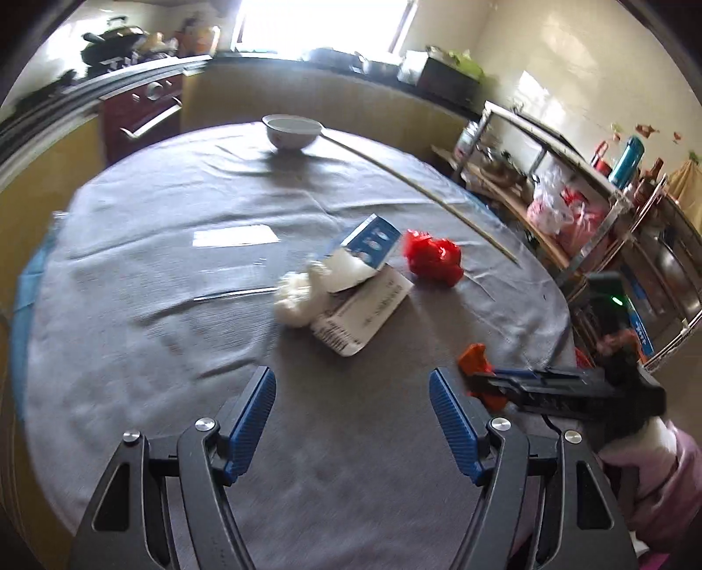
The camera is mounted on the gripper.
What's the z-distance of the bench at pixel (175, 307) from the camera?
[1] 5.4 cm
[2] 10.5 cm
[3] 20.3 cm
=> 3
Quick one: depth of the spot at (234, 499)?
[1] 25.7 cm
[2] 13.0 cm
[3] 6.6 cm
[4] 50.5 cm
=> 2
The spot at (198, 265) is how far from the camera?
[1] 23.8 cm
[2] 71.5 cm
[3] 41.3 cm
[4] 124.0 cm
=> 1
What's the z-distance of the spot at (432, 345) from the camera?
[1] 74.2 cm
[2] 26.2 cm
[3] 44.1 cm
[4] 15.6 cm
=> 2
